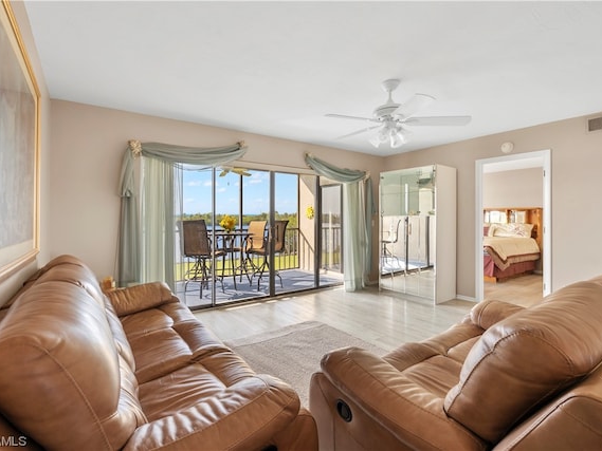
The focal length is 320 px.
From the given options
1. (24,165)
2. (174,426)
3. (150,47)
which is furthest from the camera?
(150,47)

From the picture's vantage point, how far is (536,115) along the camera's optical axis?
12.1 feet

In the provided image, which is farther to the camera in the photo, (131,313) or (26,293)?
(131,313)

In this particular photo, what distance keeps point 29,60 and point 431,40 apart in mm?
2461

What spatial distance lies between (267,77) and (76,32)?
1338 millimetres

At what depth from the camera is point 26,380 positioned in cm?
61

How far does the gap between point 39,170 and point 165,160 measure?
1569mm

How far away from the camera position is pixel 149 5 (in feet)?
5.86

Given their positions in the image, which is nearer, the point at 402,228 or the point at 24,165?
the point at 24,165

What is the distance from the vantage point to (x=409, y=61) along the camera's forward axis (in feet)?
7.89

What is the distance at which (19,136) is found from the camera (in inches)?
59.5

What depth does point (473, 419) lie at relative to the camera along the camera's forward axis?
908 millimetres

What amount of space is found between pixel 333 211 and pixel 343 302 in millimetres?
1947

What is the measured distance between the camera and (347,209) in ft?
17.6

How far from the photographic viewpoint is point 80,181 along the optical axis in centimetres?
325

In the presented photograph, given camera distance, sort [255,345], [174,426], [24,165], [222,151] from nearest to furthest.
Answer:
[174,426] < [24,165] < [255,345] < [222,151]

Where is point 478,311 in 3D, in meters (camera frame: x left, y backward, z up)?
(-1.18, -2.12, -0.57)

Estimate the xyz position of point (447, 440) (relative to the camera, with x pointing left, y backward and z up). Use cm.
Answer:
(-41, -90, -61)

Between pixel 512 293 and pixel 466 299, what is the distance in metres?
1.07

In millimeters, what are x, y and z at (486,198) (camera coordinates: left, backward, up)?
(-4780, -8249, 711)

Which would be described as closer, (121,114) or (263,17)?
(263,17)

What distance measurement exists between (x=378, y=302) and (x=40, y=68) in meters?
4.50

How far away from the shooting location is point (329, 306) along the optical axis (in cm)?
434
